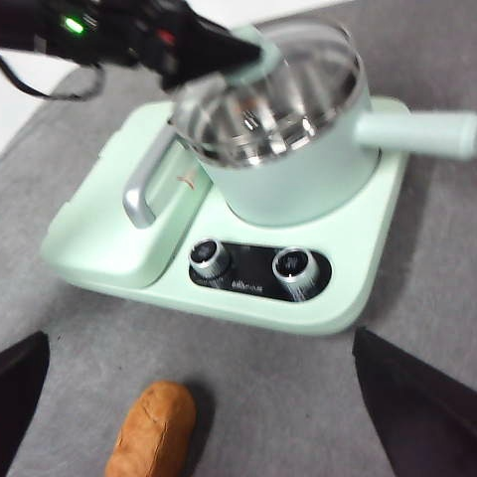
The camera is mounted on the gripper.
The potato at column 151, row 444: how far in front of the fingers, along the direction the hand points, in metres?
roughly 0.160 metres
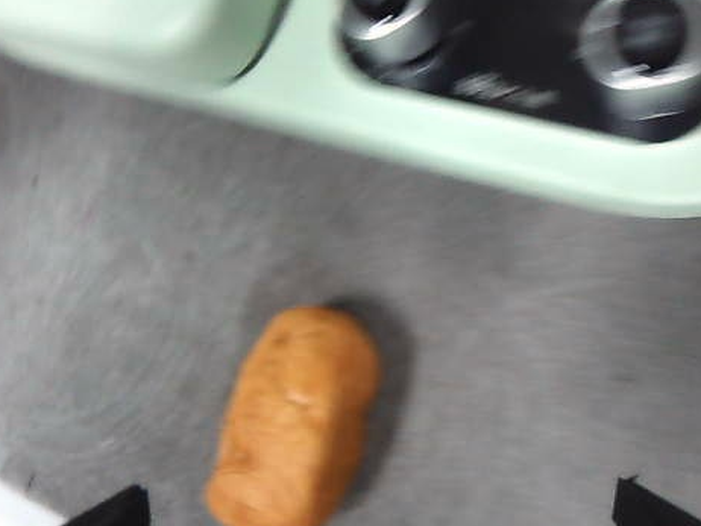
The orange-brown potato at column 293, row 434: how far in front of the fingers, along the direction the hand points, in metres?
roughly 0.115 metres
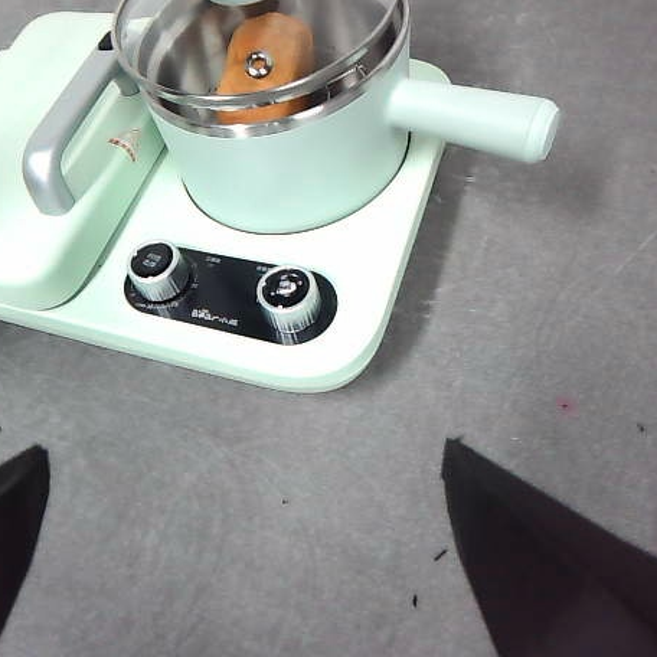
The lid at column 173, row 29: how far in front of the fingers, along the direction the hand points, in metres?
roughly 0.316 metres
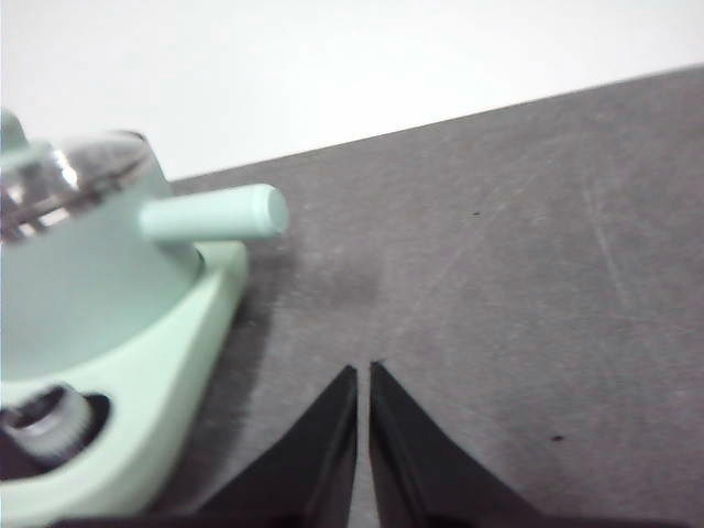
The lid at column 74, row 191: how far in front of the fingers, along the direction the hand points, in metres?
roughly 0.159 metres
